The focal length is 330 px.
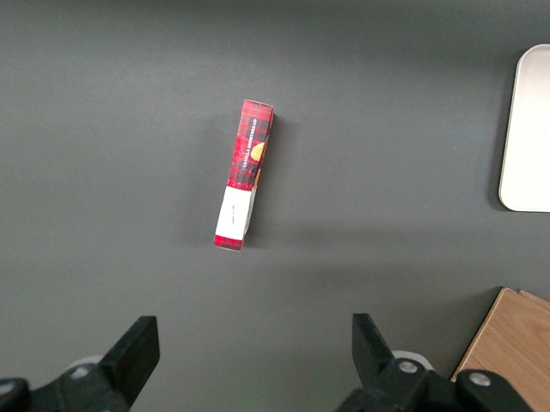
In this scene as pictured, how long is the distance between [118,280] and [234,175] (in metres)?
0.293

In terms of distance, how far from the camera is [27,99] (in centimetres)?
51.4

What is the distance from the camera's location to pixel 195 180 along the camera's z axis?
0.542 meters

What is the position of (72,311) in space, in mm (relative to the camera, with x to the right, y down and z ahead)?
(-359, 177, 581)

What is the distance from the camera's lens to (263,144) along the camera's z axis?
44.7 centimetres

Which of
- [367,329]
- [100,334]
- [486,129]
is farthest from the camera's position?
[100,334]

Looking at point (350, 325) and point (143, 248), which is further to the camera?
point (350, 325)

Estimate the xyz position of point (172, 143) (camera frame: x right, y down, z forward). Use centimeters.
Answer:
(-16.7, -10.6, 52.9)

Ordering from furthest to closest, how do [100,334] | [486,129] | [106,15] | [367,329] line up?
[100,334] → [486,129] → [106,15] → [367,329]

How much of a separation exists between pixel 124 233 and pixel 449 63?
59.0 cm

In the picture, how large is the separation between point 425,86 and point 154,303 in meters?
0.579

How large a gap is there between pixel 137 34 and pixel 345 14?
1.035 ft

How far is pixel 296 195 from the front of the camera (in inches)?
21.68

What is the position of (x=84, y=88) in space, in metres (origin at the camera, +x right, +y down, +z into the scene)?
(-0.299, -0.189, 0.513)

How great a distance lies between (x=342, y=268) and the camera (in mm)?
575

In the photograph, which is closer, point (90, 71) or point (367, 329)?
point (367, 329)

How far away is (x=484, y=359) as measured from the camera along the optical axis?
22.65 inches

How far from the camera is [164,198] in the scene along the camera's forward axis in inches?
21.56

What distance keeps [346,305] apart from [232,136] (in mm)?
355

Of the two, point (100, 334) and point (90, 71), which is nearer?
point (90, 71)

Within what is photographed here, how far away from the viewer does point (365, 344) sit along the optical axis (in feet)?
0.382

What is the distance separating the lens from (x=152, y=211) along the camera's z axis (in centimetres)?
55.1

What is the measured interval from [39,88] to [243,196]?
1.198 feet
